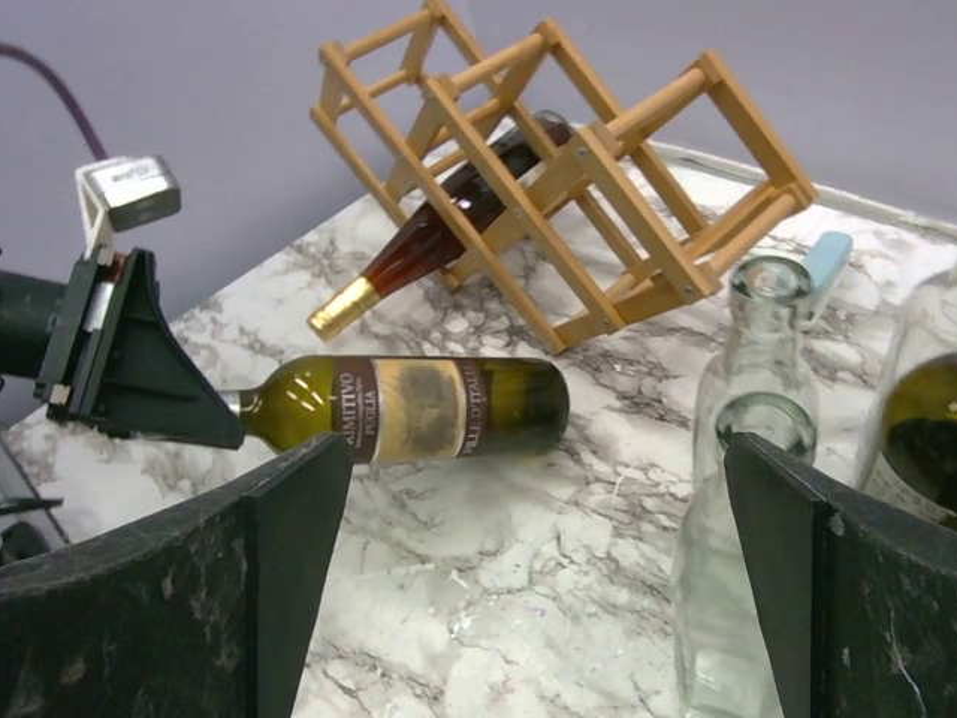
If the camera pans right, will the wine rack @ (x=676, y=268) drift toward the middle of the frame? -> Yes.
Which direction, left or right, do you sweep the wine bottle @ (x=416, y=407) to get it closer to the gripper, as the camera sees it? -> Right.
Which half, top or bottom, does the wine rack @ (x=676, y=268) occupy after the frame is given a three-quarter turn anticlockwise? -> Bottom.
